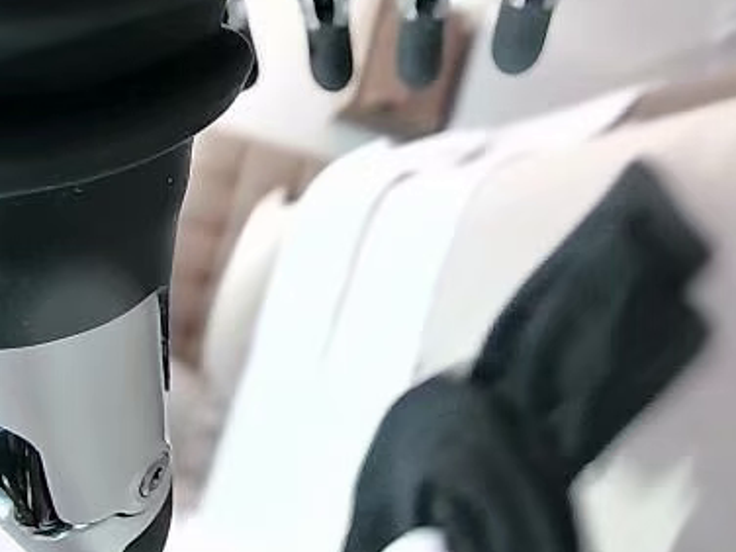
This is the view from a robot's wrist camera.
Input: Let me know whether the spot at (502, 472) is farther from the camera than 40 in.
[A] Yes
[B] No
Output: [B]
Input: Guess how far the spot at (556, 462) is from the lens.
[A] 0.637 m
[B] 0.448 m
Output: [B]
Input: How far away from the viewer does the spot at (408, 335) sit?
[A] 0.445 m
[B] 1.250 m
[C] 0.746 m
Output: [C]
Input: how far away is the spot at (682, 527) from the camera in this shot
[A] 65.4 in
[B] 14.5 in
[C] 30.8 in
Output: [B]
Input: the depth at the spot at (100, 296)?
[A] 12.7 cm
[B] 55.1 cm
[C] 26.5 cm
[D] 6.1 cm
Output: [D]
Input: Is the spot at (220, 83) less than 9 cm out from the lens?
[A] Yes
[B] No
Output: [A]
